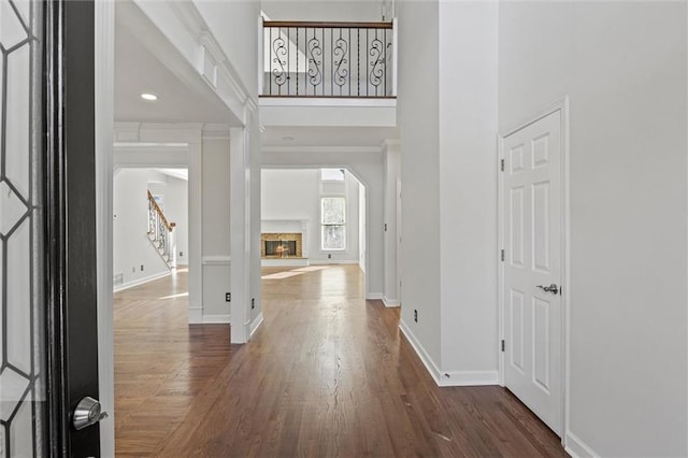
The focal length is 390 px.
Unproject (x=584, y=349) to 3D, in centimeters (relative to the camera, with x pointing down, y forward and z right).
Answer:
(67, 219, 134)

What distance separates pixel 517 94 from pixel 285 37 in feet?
20.5

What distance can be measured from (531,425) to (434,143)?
88.6 inches

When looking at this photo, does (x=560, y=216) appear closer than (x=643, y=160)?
No

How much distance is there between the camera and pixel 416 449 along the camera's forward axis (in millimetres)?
2338

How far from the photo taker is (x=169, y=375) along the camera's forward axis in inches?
140

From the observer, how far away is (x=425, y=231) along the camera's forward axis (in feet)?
12.5

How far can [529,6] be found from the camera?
2.75 metres

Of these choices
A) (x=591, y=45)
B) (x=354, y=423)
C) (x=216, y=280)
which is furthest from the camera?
(x=216, y=280)

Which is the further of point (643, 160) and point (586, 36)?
point (586, 36)

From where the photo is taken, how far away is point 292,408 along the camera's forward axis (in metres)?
2.89

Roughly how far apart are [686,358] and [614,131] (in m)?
1.07

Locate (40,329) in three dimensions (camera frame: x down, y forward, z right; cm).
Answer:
(19, 73, -56)

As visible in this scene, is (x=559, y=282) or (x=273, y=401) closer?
(x=559, y=282)

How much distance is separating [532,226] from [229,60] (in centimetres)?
292

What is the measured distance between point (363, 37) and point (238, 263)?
16.6ft

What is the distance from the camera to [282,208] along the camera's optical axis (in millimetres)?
13211

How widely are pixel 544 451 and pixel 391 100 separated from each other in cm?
429

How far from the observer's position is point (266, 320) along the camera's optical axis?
5488mm

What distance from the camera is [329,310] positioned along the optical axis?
6180mm

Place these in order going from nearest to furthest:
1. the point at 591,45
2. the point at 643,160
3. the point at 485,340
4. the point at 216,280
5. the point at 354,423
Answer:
the point at 643,160 → the point at 591,45 → the point at 354,423 → the point at 485,340 → the point at 216,280

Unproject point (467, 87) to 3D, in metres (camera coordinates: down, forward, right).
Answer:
(-1.18, 3.29, 1.03)

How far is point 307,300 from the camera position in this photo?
22.8ft
